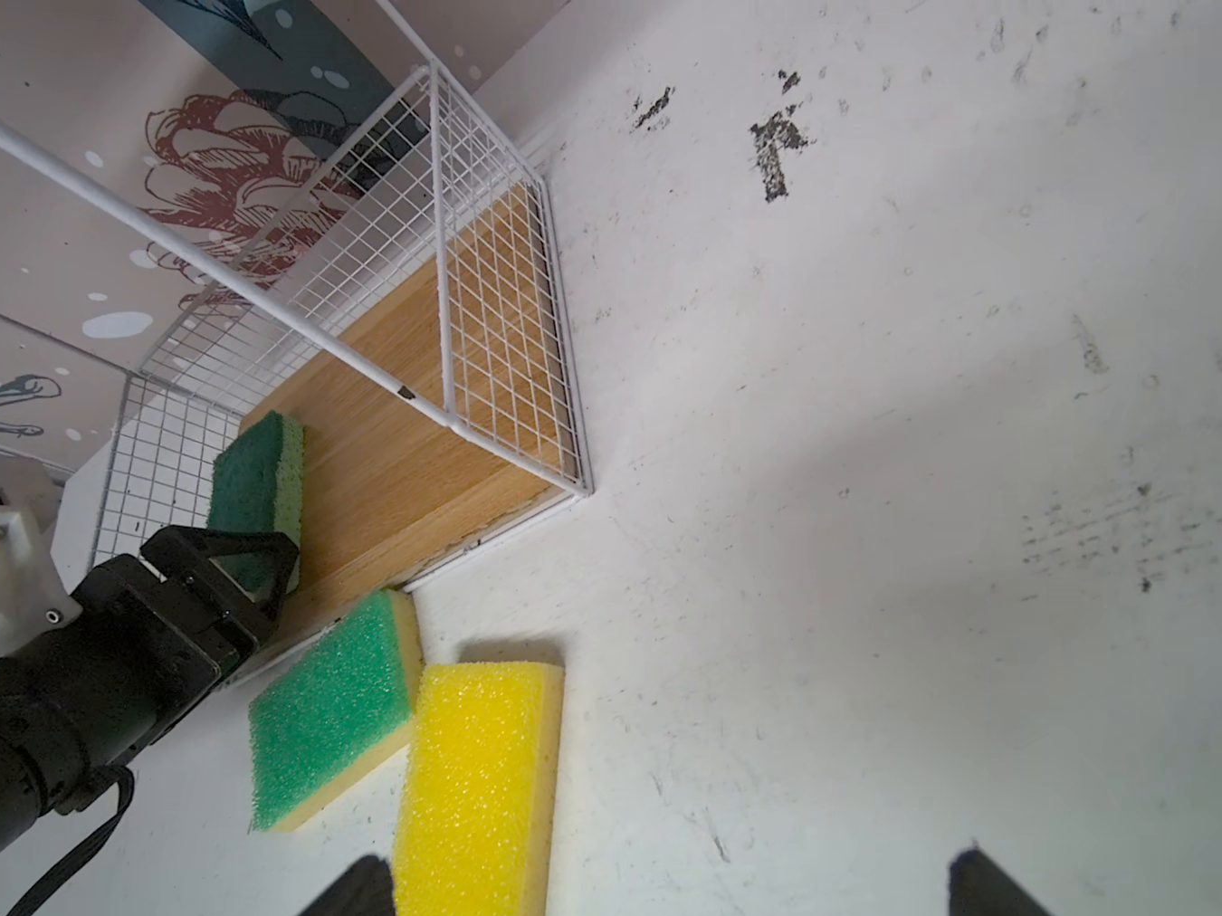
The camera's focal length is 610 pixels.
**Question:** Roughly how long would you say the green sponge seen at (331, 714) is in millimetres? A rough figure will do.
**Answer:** Roughly 121mm

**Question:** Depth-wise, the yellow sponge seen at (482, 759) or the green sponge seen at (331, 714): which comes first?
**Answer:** The yellow sponge

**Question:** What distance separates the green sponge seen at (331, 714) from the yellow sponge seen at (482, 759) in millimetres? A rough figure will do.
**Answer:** Roughly 109mm

